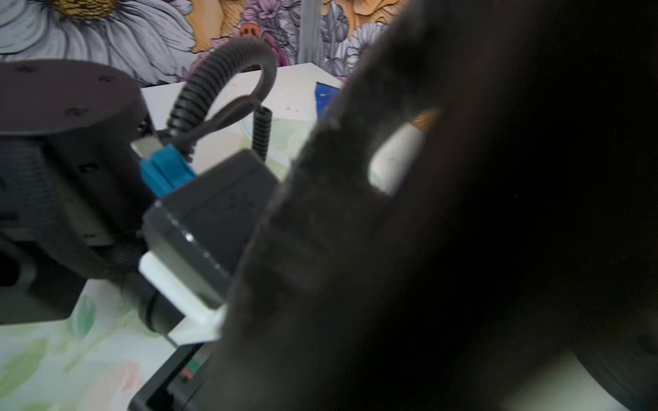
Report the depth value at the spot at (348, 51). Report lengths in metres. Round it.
0.56 m
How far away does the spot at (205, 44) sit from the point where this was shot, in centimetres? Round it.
48 cm
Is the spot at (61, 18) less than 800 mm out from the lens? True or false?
true
